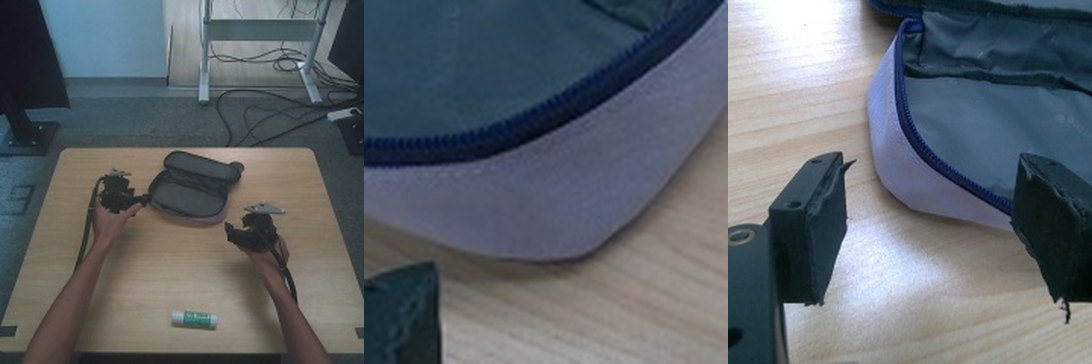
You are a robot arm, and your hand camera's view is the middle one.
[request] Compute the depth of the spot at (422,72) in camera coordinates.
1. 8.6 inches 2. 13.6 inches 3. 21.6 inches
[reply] 1.
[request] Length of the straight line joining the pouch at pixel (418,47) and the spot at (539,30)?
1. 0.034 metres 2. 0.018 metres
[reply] 1.
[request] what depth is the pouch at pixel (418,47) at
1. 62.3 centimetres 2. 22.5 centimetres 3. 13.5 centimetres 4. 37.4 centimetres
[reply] 2.
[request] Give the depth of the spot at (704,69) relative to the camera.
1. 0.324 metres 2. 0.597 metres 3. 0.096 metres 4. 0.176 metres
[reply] 4.
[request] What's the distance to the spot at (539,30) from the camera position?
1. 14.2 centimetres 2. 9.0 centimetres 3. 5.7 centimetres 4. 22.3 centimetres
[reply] 4.
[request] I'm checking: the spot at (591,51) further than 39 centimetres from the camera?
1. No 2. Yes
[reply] 1.
